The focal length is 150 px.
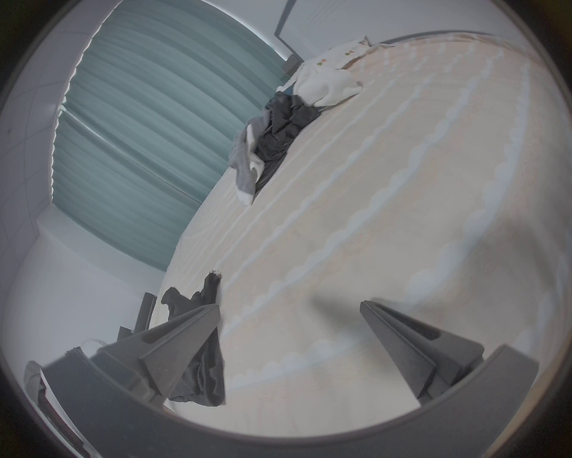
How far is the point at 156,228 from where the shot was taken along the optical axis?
1.720 meters

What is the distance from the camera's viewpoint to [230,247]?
31.5 centimetres

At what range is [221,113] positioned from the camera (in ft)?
3.829

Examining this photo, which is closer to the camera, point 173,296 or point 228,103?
point 173,296

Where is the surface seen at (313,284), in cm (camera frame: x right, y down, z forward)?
(2.5, 5.0, 13.5)

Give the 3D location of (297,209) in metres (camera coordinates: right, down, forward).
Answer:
(0.016, -0.028, 0.210)

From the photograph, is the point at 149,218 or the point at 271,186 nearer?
the point at 271,186

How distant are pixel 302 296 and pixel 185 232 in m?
1.477

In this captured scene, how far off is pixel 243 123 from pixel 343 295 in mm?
1638

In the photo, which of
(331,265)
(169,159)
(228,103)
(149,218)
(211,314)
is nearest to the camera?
(211,314)

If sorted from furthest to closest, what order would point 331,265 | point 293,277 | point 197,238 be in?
1. point 197,238
2. point 293,277
3. point 331,265

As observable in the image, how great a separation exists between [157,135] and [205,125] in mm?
520

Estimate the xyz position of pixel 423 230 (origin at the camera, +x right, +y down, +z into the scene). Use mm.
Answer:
(98, 1, 87)

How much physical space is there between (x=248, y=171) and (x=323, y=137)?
6.77 inches

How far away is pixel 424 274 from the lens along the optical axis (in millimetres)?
75

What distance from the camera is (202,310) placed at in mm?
78

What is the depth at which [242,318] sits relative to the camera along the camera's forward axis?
18.0 centimetres

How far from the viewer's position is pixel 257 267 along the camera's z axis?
21.2 centimetres

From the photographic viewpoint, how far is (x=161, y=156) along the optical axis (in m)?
1.244

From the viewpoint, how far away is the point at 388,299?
0.086 metres

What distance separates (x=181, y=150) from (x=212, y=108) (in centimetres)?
51.0

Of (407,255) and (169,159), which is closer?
(407,255)

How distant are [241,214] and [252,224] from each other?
8.6cm
